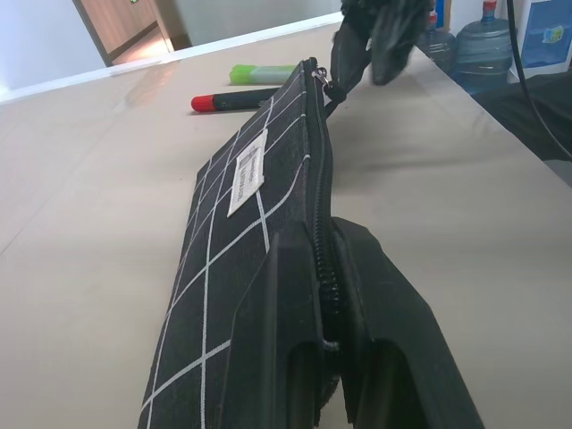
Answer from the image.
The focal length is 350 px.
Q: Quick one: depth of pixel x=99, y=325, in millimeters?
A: 198 mm
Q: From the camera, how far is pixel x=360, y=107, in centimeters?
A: 32.7 cm
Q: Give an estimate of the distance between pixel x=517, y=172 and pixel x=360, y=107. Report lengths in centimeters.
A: 15.3 cm
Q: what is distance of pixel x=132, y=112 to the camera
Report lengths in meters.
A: 0.481 m
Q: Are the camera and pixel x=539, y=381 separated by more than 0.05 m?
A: yes
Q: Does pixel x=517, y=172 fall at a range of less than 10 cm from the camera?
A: no
